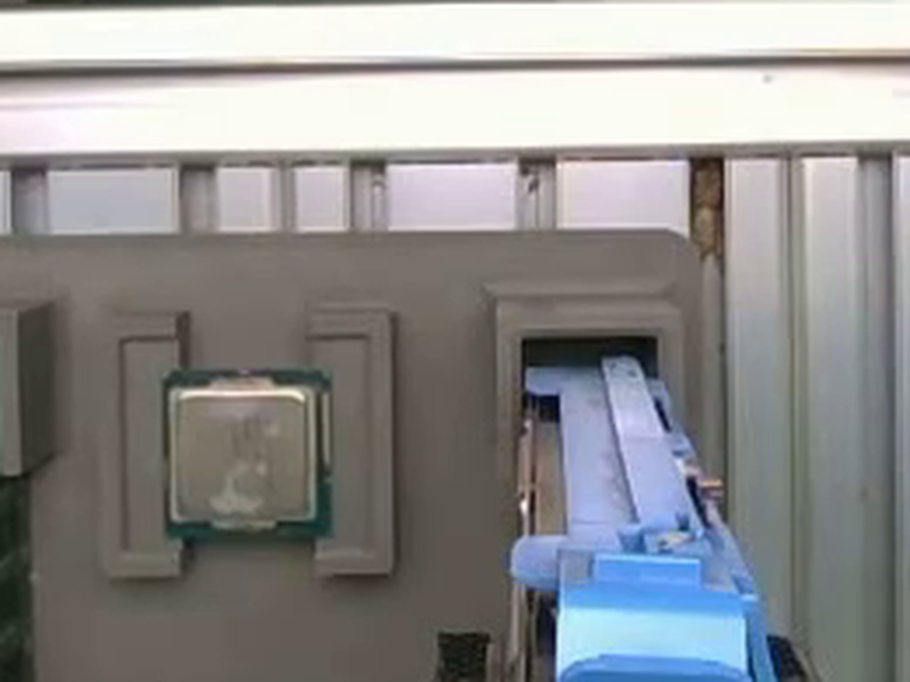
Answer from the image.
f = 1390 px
If the items were listed from top to bottom as they appear in the image, would the square silver processor chip at <243, 452> come before the green memory module?
yes
Which way, left or right, is the correct direction to pan the camera to centre the disk?
right
Imagine looking back at the camera from the far side of the scene. Would the green memory module be on your left or right compared to the disk?
right
Suppose the square silver processor chip at <243, 452> gets towed away from the green memory module. Which side of the square silver processor chip at <243, 452> is at the back, left or right?
left
Assuming the green memory module and the disk were identical in real size, which would cover more pixels, the green memory module or the disk?
the disk
Moving the disk and the green memory module only sideways so that one eclipses the other as seen from the camera, which does the eclipsing, the disk or the green memory module?
the disk
